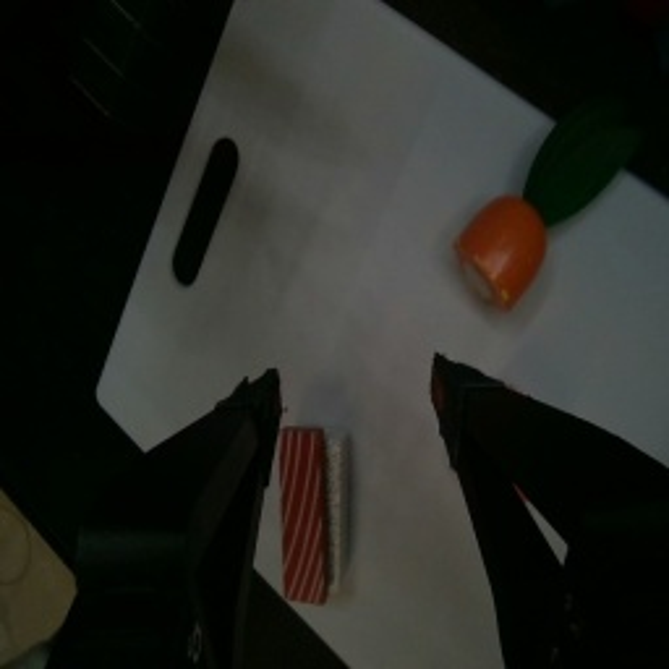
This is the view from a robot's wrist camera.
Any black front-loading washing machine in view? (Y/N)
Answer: N
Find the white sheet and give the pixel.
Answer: [364, 184]
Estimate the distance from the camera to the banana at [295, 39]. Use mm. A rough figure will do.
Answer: No banana visible
